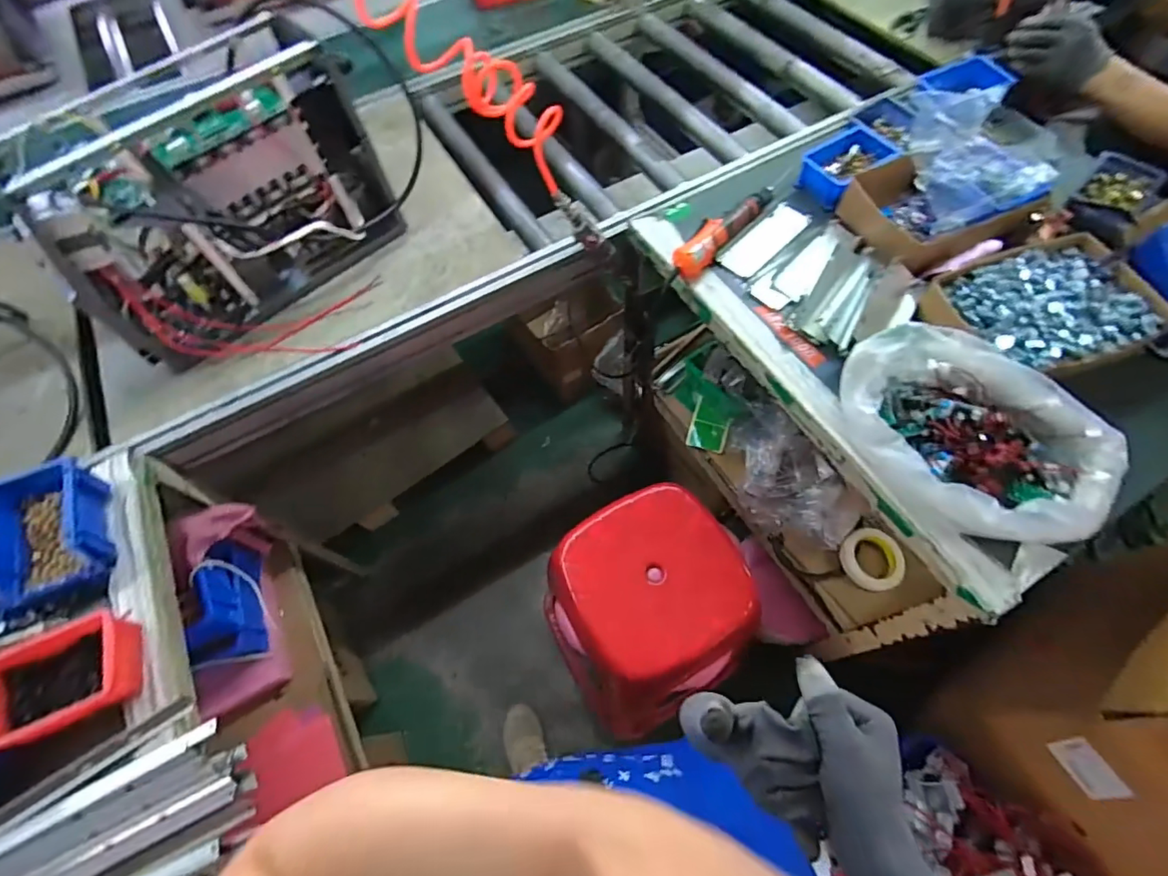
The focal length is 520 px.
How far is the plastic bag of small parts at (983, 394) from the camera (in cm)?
65.7
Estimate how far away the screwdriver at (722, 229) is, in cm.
87.9
